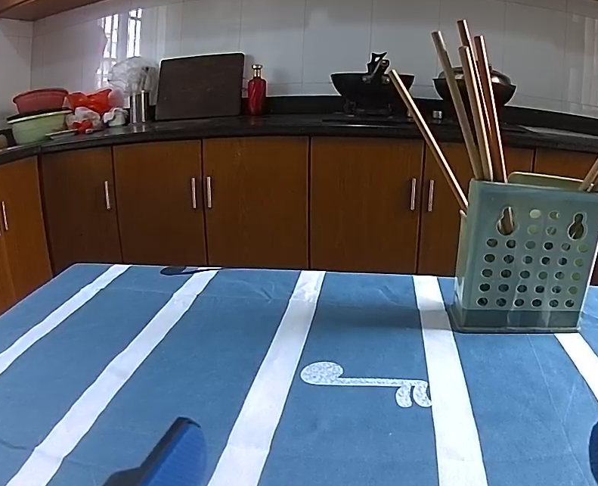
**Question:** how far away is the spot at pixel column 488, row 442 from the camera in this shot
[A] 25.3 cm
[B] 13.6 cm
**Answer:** [A]

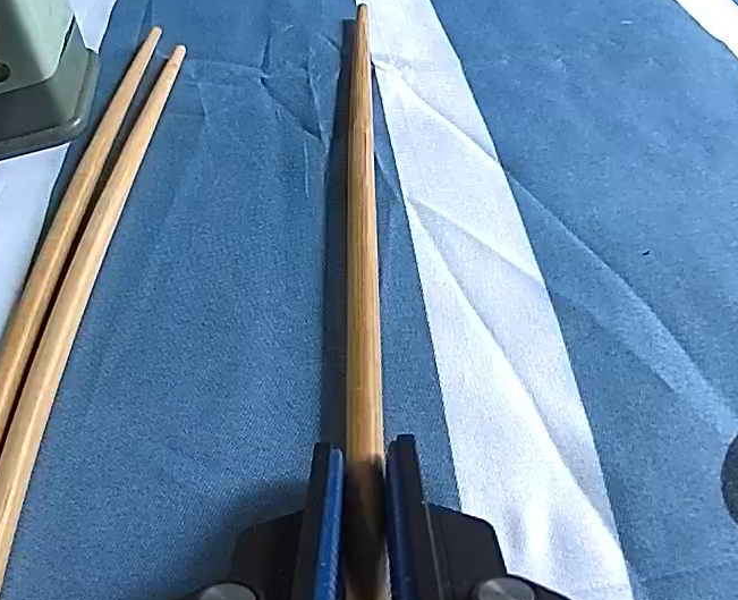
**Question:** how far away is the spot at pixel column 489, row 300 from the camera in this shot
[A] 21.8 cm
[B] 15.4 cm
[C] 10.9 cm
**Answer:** [B]

